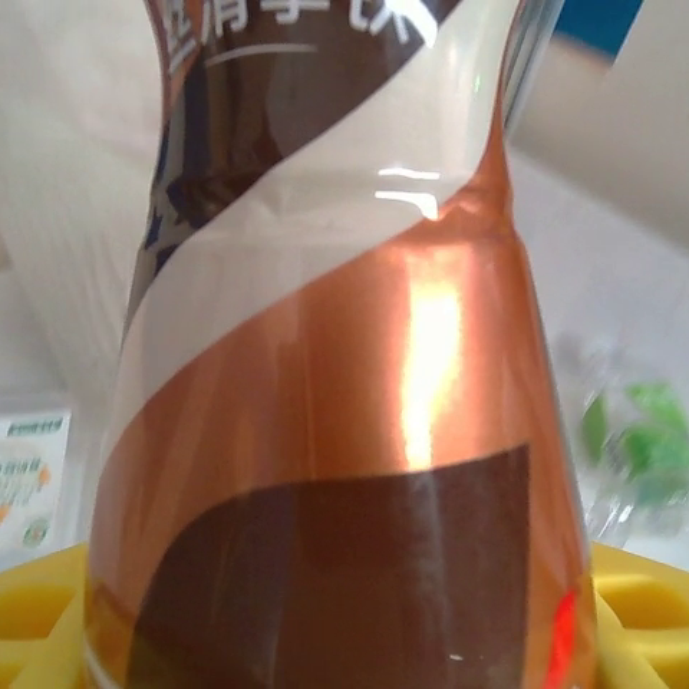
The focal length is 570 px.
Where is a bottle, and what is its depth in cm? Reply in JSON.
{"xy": [338, 503], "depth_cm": 5.1}
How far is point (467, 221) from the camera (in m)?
0.06
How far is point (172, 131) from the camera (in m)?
0.07
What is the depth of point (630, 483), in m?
0.39
